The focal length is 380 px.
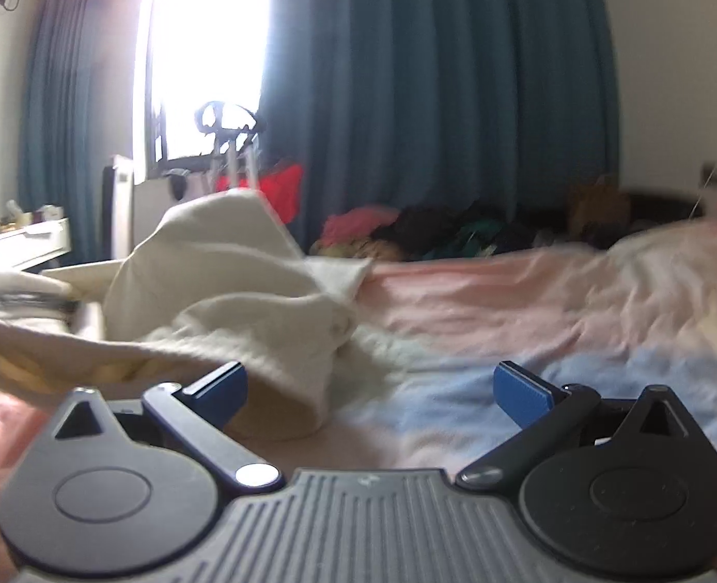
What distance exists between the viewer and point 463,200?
5.274ft

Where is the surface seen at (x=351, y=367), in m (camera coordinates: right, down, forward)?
(-0.008, 0.075, 0.375)

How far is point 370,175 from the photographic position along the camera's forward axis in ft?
5.167

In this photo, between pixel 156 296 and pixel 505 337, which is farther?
pixel 505 337

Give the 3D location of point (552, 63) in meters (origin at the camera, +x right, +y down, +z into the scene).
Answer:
(0.941, -1.105, 1.450)

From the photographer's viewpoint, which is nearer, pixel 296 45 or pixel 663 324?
pixel 663 324

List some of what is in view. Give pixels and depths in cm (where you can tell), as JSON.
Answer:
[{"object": "bedsheet", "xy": [520, 315], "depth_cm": 46.2}, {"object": "sweatshirt", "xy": [220, 289]}]

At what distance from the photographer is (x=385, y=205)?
5.375 feet

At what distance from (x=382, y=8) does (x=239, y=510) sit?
182.7cm

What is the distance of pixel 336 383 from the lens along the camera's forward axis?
351 mm

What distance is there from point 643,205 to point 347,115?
136.8 centimetres

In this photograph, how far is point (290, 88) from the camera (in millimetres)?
1439

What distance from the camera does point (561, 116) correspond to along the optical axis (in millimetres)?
1534

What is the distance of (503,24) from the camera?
137.1 cm

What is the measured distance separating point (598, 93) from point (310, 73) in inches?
57.01

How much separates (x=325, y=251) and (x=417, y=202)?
48.8cm

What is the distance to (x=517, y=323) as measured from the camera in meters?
0.443

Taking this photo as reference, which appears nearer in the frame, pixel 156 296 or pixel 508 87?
pixel 156 296
